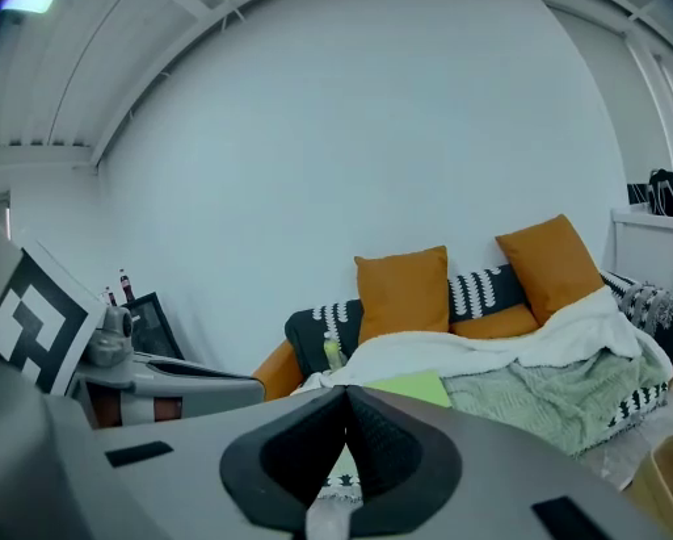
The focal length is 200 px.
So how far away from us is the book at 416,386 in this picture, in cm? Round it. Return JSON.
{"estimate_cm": 50}

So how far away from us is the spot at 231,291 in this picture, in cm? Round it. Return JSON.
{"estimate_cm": 115}

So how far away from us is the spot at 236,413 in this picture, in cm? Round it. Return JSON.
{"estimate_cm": 7}

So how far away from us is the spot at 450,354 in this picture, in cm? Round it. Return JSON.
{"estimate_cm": 56}

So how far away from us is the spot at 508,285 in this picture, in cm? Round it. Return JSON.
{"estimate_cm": 68}

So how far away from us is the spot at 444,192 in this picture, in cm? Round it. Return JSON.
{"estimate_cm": 77}

